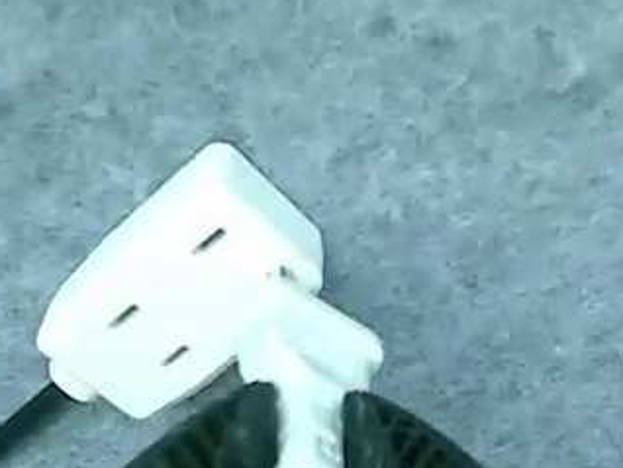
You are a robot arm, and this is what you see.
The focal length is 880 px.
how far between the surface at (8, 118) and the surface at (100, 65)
0.019 m
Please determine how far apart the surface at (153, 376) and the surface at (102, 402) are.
0.030 m
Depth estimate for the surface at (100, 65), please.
0.157 m
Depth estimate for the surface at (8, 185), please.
0.166 m
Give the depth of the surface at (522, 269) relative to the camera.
0.178 m
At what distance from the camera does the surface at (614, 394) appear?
0.193 m
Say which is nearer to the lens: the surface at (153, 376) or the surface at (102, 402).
the surface at (153, 376)
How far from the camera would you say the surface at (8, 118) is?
0.161 m
